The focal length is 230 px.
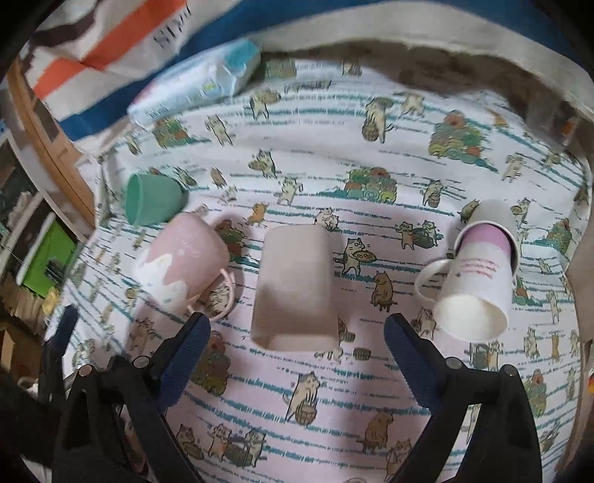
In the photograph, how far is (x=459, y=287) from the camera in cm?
14.8

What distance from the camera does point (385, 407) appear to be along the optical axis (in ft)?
0.516

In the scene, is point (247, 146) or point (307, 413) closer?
point (307, 413)

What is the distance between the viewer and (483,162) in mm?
194

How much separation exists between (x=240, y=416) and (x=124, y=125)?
484mm

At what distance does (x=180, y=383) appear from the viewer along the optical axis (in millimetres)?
71

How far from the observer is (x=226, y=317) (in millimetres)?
232

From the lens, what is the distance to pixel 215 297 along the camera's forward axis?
0.248m

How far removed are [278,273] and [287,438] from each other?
15.2 cm

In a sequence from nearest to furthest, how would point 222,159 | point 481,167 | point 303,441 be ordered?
1. point 303,441
2. point 481,167
3. point 222,159

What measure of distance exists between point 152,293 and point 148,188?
0.206m

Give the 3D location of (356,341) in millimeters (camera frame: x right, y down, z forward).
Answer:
(56, 86, 200)

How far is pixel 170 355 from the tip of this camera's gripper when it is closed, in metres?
0.076

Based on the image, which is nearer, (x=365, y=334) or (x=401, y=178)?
(x=365, y=334)

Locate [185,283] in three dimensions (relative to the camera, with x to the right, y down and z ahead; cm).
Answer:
(-10.8, 3.2, 20.0)

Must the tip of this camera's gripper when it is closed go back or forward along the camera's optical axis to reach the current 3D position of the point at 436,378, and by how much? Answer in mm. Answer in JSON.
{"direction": "back", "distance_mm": 71}

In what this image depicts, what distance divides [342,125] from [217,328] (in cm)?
25.9

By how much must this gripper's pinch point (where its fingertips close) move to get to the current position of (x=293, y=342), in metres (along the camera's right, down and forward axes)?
(-0.003, 0.032, 0.032)

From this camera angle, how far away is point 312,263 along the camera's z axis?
18.0cm

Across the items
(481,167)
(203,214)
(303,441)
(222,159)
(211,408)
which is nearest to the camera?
(303,441)

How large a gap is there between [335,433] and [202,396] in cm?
13.4

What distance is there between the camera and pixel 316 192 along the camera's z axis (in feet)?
1.045

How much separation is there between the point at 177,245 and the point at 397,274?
9.00 inches

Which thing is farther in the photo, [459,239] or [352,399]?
[459,239]

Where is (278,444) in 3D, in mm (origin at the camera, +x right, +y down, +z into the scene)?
(-16, 175, 150)

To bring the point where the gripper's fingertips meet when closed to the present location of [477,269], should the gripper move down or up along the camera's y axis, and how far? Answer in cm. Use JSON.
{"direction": "up", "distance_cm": 2.1}

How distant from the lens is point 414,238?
255mm
